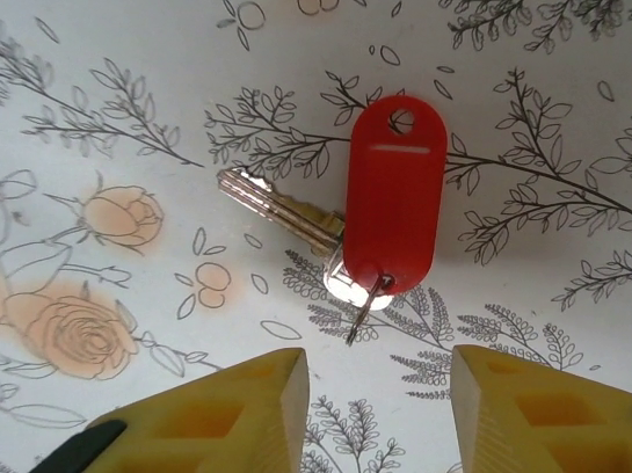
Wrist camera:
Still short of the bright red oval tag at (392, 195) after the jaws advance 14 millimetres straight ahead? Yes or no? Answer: Yes.
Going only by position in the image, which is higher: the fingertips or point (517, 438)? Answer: In the image, the fingertips appear higher than point (517, 438).
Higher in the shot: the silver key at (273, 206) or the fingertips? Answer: The silver key at (273, 206) is higher in the shot.
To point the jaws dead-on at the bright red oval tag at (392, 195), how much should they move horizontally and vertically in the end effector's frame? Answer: It's 0.3 centimetres to the right and 2.7 centimetres up in the gripper's frame.
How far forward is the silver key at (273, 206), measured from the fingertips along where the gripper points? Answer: About 2.9 centimetres, forward only.
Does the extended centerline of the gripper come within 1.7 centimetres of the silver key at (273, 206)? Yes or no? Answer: No.
